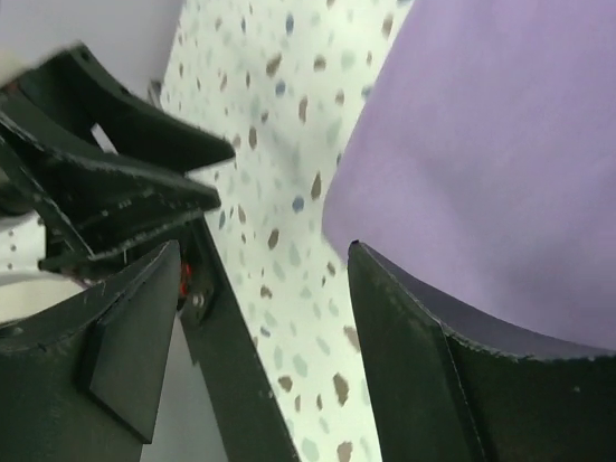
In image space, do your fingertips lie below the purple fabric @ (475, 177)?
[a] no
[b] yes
[b]

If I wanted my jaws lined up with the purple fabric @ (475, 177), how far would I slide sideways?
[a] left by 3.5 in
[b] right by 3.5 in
[b]

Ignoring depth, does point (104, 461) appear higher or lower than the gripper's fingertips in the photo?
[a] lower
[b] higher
[a]

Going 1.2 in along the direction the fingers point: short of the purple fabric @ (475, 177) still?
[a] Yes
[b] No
[a]

